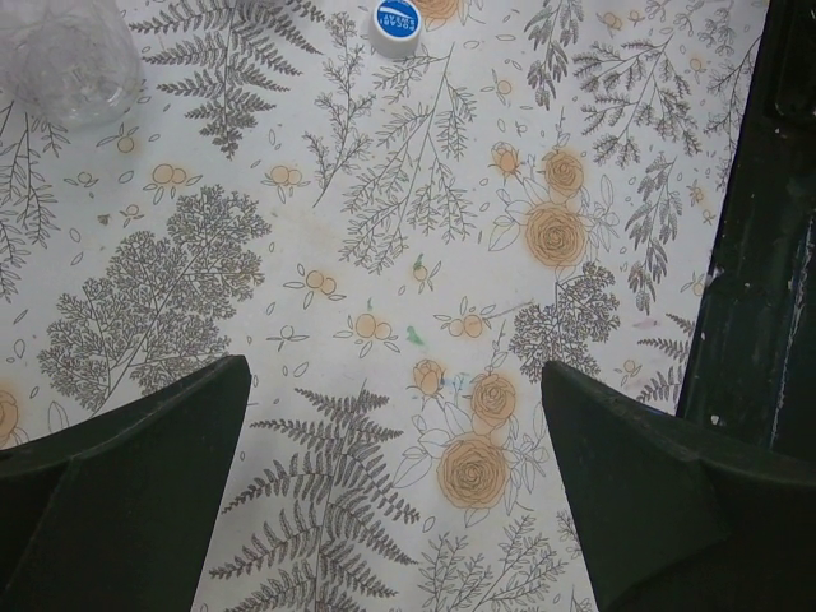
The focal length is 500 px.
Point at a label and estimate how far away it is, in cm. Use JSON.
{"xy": [398, 22], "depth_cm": 28.4}
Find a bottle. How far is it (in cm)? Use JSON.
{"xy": [69, 58], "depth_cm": 25.8}
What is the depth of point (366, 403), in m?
0.27
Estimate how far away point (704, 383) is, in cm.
31.3
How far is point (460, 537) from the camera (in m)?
0.27
